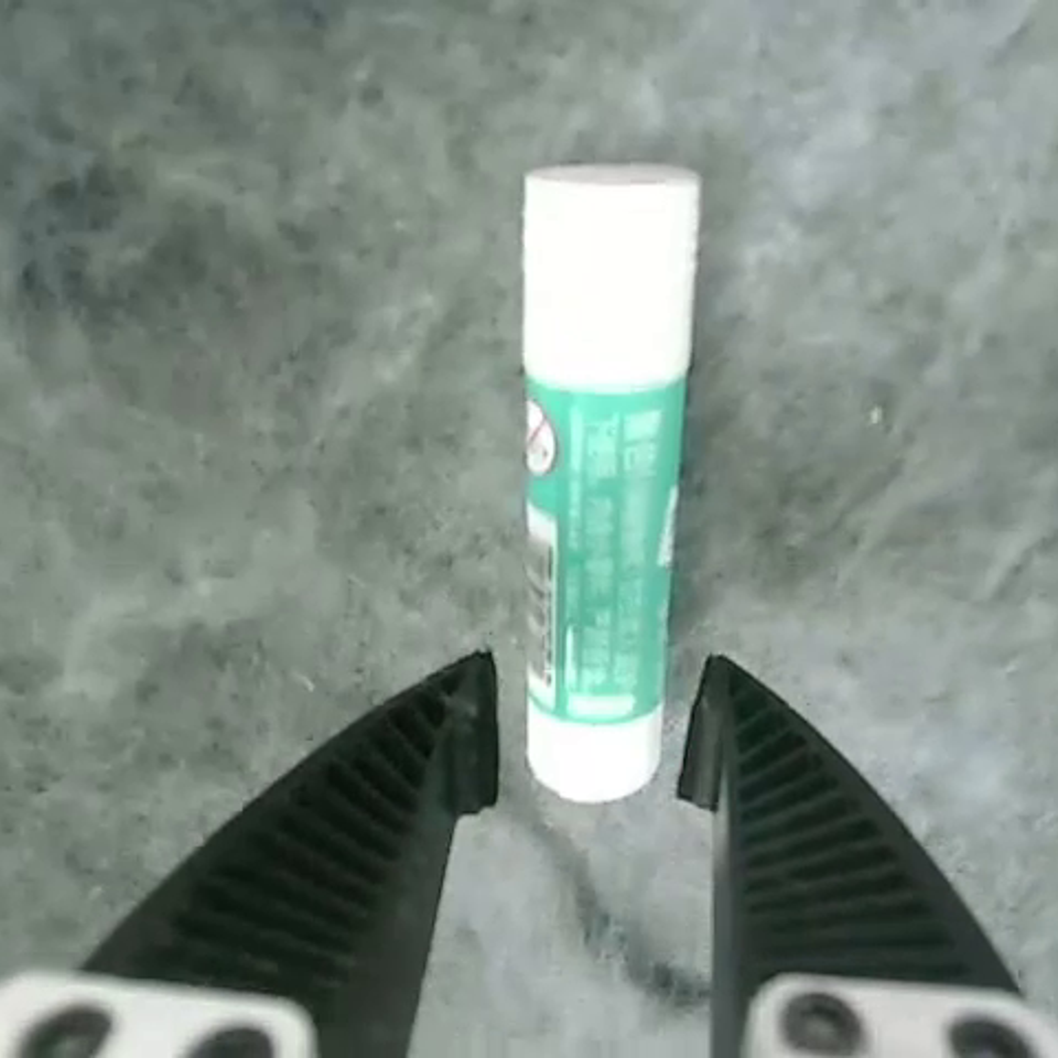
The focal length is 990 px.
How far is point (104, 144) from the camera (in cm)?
12.2
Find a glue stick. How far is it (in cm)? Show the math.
Pixel: (609, 441)
Edges: (527, 484), (679, 484)
Size in pixels = 679 − 527 = 152 px
Physical size ≈ 2.0 cm
Distance = focal length × physical size ÷ size in pixels = 990 × 2.0 ÷ 152 = 13.0 cm
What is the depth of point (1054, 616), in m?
0.147
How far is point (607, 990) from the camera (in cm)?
18.1
